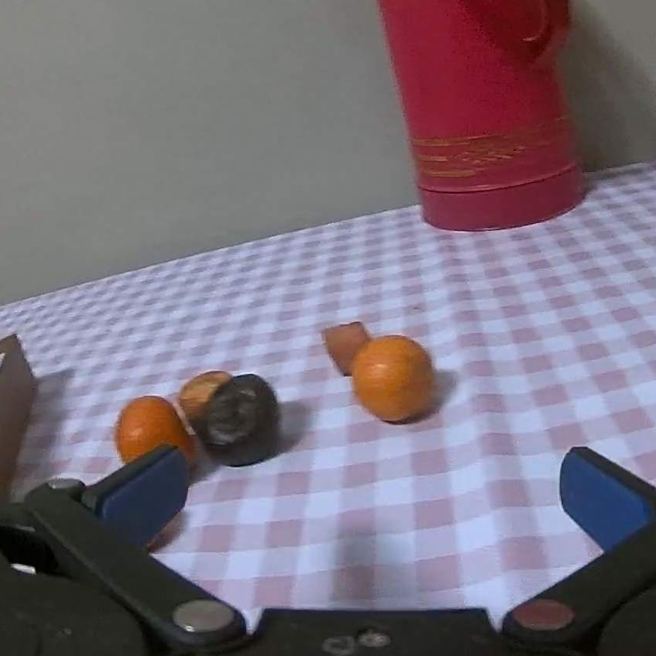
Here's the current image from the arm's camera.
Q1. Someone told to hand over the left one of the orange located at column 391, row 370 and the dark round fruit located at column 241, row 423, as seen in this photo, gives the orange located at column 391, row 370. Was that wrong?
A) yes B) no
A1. A)

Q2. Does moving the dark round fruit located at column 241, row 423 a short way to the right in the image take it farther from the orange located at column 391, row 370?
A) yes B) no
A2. B)

